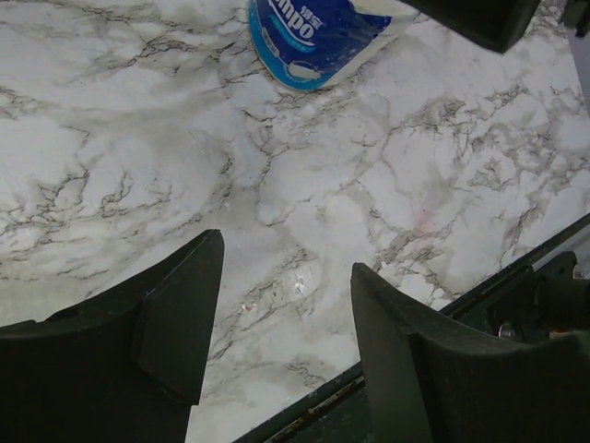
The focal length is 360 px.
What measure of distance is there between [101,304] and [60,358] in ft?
0.128

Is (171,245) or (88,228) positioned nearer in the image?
(88,228)

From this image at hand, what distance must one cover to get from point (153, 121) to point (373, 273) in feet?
0.716

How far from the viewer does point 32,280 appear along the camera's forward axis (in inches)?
8.96

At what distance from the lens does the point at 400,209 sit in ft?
1.228

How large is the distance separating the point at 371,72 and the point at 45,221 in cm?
32.0

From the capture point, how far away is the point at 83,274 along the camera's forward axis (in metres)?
0.240

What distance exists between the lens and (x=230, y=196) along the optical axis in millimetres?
292

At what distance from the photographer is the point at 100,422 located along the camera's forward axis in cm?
6.3

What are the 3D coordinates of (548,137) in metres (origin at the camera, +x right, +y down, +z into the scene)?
(0.363, -0.129, 0.517)

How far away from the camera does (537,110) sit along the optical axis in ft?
1.675

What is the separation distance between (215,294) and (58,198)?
0.167 m

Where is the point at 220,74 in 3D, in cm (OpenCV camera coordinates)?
(-6.3, -12.5, 29.8)

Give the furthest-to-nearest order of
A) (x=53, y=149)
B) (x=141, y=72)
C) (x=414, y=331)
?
(x=141, y=72)
(x=53, y=149)
(x=414, y=331)

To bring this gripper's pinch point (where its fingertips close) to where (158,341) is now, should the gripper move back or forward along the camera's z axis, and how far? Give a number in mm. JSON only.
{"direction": "back", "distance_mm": 66}

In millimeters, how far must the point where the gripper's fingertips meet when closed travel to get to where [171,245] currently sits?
147

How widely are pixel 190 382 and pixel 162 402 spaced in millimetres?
22

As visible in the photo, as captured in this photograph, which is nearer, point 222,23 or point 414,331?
point 414,331

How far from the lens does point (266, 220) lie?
0.305 metres

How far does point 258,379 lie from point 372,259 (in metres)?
0.152

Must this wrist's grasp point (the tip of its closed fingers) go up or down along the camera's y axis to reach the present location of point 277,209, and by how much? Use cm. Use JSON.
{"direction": "up", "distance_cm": 3.3}

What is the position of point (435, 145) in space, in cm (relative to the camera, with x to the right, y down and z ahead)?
(15.6, -9.1, 40.7)

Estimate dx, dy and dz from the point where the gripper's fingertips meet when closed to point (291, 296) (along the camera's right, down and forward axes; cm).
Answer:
(0.1, 4.2, 16.0)

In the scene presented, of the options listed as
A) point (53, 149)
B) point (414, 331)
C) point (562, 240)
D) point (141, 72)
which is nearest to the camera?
point (414, 331)

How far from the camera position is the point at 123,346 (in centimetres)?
6.5

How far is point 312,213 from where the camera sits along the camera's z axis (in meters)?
0.326

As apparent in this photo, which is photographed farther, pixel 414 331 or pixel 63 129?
pixel 63 129
